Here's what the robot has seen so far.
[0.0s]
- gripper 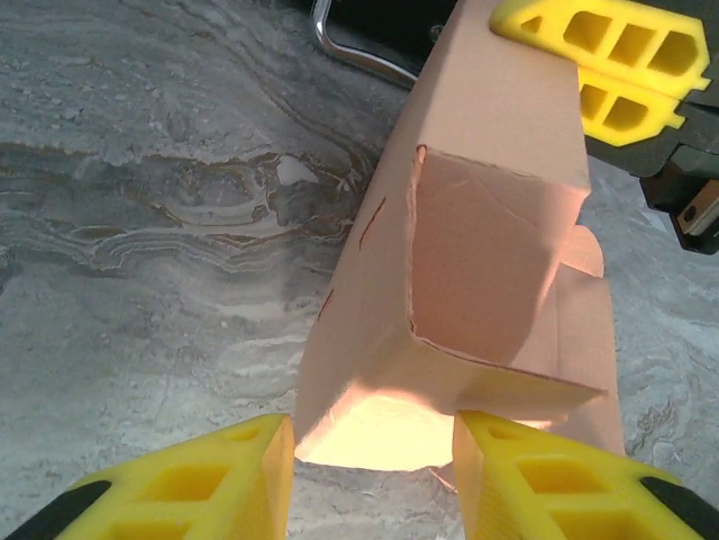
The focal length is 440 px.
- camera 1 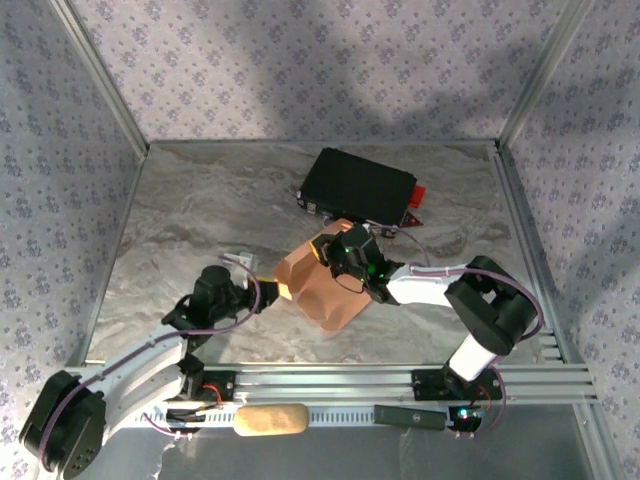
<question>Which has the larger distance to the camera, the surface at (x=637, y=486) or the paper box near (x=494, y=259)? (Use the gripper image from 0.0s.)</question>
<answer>The paper box near (x=494, y=259)</answer>
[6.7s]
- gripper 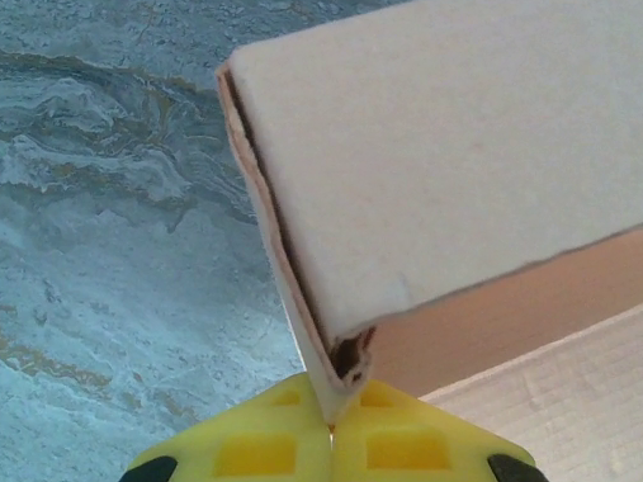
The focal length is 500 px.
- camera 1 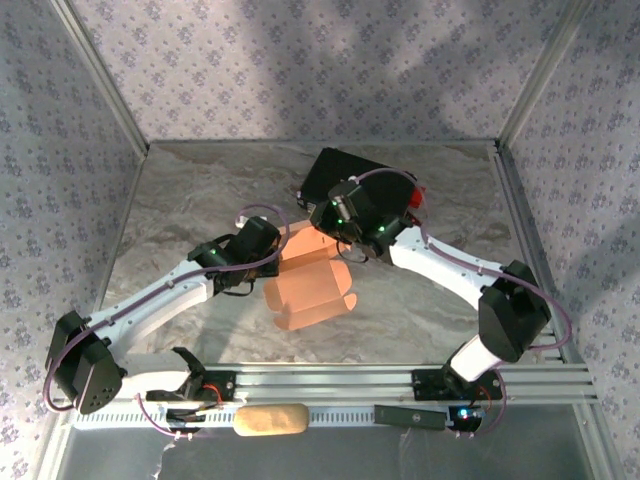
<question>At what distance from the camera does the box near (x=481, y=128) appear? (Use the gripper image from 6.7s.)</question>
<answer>Approx. 58 mm</answer>
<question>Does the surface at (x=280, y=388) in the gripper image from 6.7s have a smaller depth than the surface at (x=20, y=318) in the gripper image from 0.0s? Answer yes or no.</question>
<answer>Yes</answer>
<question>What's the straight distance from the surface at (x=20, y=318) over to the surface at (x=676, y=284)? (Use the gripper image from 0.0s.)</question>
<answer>Approx. 447 mm</answer>
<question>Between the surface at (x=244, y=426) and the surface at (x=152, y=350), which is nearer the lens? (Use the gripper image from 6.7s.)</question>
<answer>The surface at (x=244, y=426)</answer>
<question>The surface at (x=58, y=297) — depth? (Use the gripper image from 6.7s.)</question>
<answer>Approx. 208 mm</answer>
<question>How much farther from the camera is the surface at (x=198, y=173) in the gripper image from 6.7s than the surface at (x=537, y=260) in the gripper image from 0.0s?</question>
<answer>121 mm</answer>
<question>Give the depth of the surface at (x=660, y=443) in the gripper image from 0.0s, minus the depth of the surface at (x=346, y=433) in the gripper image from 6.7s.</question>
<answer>202 mm</answer>
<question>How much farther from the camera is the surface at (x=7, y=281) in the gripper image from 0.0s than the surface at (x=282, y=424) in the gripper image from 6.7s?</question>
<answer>70 mm</answer>
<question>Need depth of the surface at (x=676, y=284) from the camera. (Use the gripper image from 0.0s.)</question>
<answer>Approx. 376 mm</answer>
